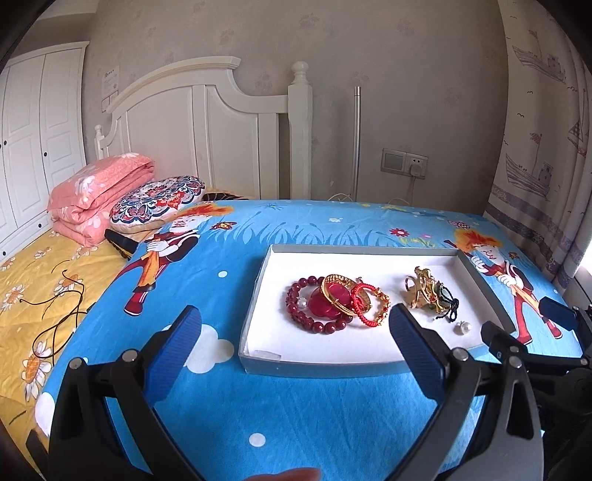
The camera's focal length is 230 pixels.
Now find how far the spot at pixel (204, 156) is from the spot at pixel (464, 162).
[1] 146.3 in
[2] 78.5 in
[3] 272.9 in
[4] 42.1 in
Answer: 4
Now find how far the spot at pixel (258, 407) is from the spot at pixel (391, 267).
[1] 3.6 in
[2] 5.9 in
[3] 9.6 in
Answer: 3
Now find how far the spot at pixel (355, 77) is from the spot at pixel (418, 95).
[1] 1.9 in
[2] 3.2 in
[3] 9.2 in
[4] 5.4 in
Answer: 3
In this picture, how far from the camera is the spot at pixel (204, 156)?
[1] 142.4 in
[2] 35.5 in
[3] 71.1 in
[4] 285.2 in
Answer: 2
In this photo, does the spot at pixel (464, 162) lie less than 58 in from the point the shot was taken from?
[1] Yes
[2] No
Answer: 1
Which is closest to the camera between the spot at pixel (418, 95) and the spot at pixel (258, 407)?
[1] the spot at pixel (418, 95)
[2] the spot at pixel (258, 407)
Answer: 2
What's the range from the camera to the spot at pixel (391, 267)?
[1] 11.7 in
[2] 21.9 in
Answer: 1
